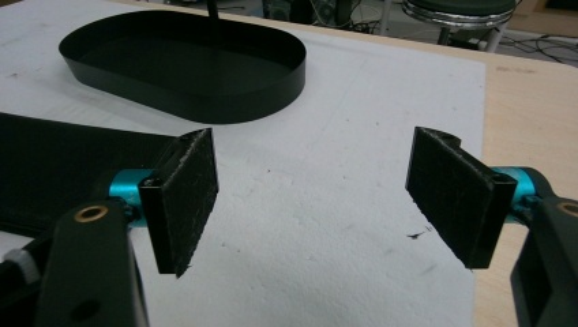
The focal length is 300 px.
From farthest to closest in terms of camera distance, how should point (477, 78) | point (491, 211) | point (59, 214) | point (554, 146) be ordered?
point (477, 78)
point (554, 146)
point (59, 214)
point (491, 211)

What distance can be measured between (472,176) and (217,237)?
0.477 ft

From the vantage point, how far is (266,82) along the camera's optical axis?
31.5cm

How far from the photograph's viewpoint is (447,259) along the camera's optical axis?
168 millimetres

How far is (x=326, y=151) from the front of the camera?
0.235 meters

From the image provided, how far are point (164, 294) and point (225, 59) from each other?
281mm

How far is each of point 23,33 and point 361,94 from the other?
509mm

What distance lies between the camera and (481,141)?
24.0 cm

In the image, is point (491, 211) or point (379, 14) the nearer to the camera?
point (491, 211)

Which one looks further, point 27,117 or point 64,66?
point 64,66

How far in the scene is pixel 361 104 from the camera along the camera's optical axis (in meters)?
0.282

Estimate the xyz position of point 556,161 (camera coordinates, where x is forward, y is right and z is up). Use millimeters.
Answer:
(234, 213, 1)

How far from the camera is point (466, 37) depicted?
1.806 metres

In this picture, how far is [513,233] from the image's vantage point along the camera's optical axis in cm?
18.1

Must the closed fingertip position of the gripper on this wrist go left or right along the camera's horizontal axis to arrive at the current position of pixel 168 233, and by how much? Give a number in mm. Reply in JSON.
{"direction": "left", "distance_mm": 40}

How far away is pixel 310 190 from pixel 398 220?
61 mm

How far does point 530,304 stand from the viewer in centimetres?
6.6

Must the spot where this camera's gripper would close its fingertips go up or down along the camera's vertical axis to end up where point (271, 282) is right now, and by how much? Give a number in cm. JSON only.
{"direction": "down", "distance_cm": 5.9}

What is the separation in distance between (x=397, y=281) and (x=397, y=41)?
34.9cm

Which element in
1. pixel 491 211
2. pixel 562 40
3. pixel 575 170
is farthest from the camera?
pixel 562 40

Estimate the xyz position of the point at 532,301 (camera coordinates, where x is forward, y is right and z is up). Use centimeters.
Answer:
(6.5, 5.4, -3.1)

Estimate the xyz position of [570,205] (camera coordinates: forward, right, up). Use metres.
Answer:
(0.069, 0.066, -0.010)

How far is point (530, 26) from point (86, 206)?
267.2 centimetres

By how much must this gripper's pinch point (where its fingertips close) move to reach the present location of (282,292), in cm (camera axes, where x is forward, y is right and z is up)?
(4.5, -1.2, -6.2)

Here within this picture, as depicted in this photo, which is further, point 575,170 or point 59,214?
point 575,170

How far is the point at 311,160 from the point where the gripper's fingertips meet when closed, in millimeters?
117

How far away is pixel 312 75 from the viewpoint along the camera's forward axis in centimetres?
32.5
